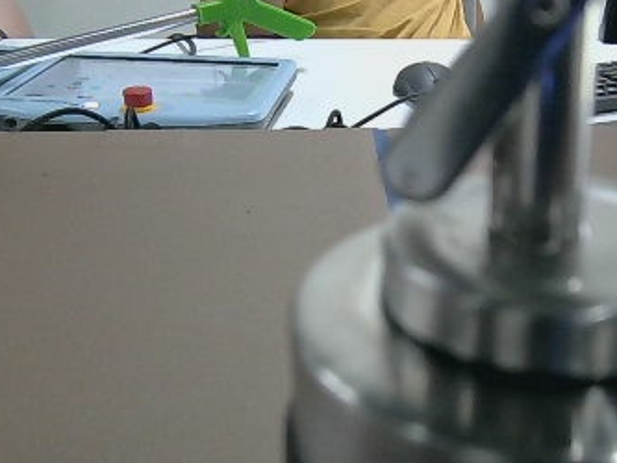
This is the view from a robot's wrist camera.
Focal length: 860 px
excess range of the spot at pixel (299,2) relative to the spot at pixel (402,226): 1.308 metres
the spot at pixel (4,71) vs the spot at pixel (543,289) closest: the spot at pixel (543,289)
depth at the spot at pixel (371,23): 1.466 metres
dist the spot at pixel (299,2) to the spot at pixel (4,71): 0.629 metres
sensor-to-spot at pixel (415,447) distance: 0.154 metres
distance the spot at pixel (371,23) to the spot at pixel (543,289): 1.360 metres
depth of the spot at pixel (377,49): 1.207 metres
